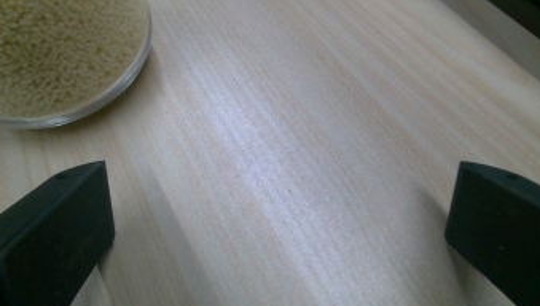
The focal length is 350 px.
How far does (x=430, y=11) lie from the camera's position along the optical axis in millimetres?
185

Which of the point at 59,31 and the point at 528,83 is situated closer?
the point at 59,31

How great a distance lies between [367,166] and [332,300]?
0.180 feet

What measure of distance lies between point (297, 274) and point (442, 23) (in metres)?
0.146

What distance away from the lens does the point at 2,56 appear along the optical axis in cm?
11.5

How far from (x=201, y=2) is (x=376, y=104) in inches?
4.34

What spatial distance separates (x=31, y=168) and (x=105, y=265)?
62 mm

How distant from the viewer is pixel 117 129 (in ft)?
0.506

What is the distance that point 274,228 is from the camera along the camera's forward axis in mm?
135

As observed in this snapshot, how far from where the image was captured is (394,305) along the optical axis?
0.405 feet

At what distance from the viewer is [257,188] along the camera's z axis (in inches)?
5.59

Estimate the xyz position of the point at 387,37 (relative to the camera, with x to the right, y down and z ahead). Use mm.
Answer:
(59, -58, 177)

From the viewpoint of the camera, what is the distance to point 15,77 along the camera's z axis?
4.78 inches

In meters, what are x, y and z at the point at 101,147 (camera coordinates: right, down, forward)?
(-0.076, -0.002, 0.150)

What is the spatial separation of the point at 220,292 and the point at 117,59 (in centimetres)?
10.2

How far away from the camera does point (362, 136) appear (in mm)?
153

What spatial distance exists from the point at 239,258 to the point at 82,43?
0.101 meters

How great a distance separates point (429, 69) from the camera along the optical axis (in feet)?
0.551

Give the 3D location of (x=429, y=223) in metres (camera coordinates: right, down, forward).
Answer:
(0.061, 0.027, 0.136)

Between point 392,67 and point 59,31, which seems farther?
point 392,67
